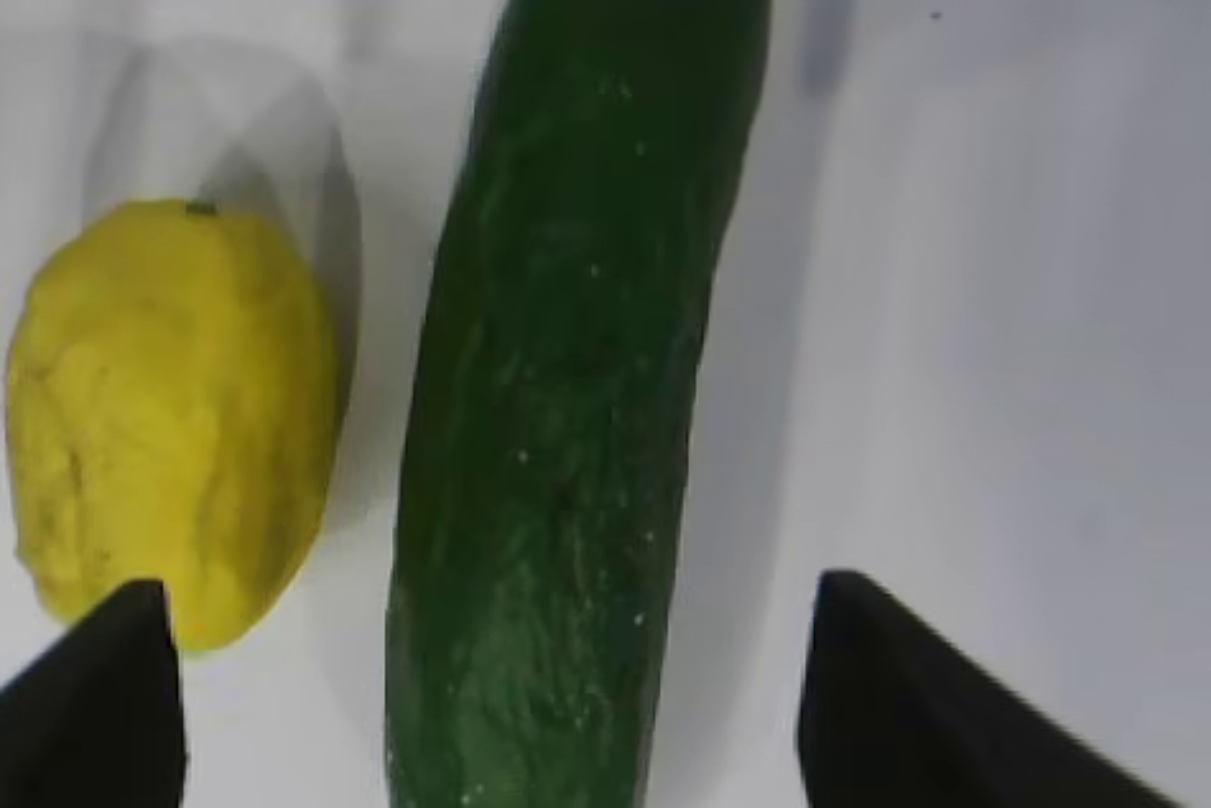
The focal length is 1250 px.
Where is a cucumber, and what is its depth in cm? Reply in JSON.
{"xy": [567, 475], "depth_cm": 16.1}
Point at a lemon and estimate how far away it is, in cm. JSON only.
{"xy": [172, 421], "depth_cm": 16.3}
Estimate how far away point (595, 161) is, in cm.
15.3
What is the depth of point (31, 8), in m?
0.197
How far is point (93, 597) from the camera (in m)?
0.174
